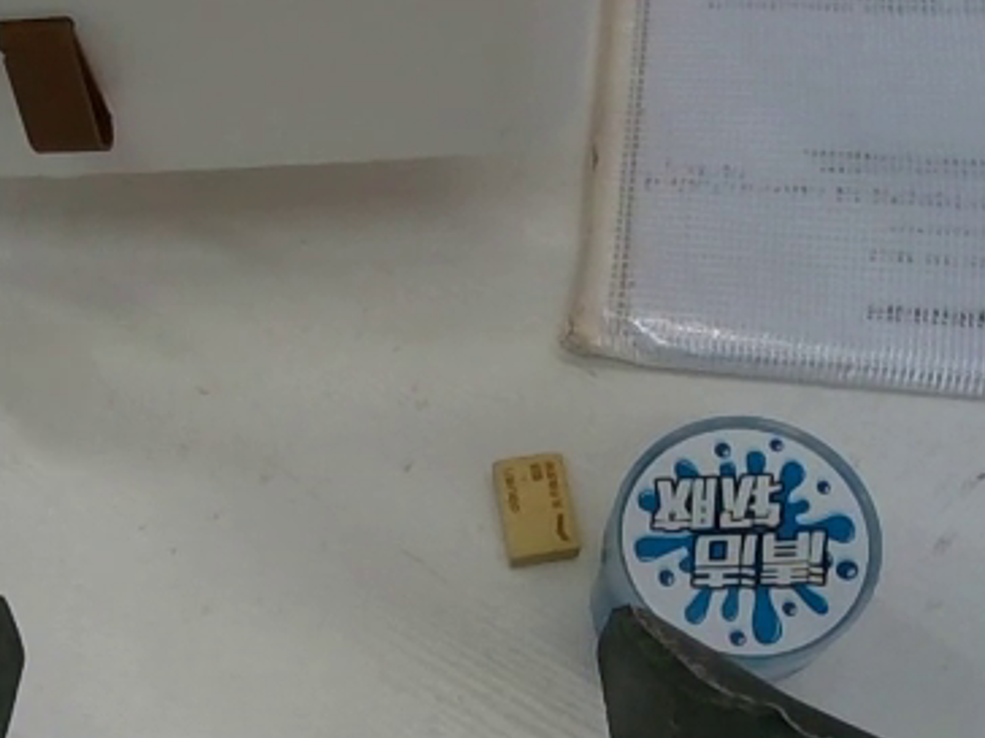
Question: To approach the small tan eraser seen at <537, 512> from the side away from the blue-and-white lid seen at <740, 539>, do I come in from the left or right, in the camera view?
Answer: left

Question: If the blue-and-white lid seen at <740, 539> were nudged slightly to the left in the image, would the gap between it and the small tan eraser seen at <537, 512> in the photo shrink?
Answer: yes

